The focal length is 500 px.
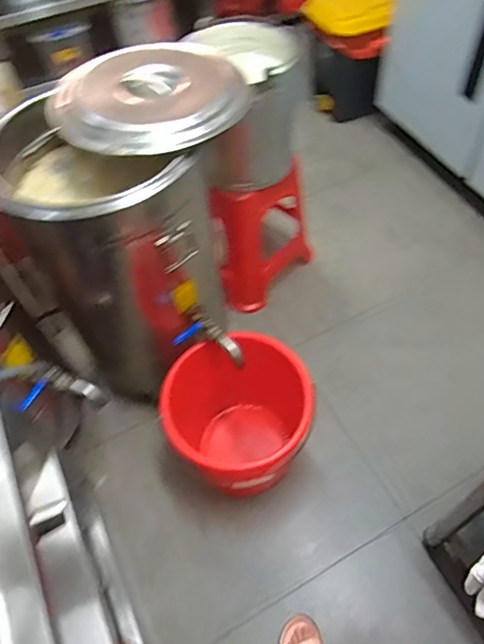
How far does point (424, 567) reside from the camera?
1.204 m

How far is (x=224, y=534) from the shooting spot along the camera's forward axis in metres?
1.317

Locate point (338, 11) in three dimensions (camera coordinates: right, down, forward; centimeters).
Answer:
(35.6, -114.6, 177.0)

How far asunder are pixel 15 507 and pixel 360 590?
842 millimetres

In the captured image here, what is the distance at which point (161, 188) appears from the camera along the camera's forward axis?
993mm

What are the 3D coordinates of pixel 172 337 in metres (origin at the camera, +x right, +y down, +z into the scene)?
(-0.171, 0.038, 1.243)

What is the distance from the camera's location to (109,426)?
58.26 inches

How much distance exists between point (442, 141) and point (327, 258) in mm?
646

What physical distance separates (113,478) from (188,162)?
2.929 ft

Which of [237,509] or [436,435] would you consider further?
[436,435]

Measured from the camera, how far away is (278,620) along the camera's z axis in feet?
4.009

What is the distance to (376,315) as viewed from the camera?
169.9 cm

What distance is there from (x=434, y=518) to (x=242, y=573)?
518 millimetres

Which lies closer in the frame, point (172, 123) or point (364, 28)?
point (172, 123)

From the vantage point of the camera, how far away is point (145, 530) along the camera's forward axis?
134.7 centimetres

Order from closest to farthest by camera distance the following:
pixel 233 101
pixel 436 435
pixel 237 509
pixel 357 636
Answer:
pixel 233 101 → pixel 357 636 → pixel 237 509 → pixel 436 435

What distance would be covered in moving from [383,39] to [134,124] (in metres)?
1.195

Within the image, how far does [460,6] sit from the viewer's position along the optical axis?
4.583ft

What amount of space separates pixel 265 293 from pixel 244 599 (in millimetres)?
899

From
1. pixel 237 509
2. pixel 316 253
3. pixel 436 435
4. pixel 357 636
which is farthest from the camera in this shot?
pixel 316 253

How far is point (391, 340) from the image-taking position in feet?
5.455

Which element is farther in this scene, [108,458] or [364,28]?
[364,28]

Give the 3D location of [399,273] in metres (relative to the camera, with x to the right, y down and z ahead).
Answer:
(0.559, -0.174, 1.730)
